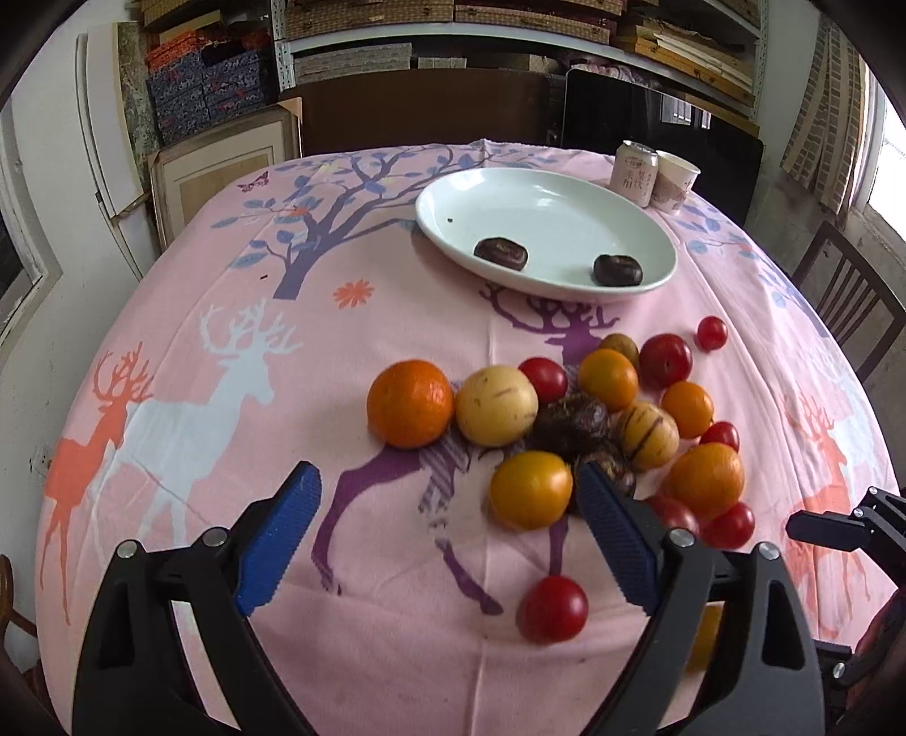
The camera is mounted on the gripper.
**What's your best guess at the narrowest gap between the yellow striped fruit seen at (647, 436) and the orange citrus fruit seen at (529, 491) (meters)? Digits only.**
0.040

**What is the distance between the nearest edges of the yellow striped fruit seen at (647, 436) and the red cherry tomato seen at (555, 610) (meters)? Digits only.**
0.069

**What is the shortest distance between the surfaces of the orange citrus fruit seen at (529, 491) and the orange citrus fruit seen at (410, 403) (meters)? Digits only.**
0.033

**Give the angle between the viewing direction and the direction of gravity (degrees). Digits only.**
38

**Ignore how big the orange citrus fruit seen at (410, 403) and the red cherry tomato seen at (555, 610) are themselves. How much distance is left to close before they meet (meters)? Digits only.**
0.083

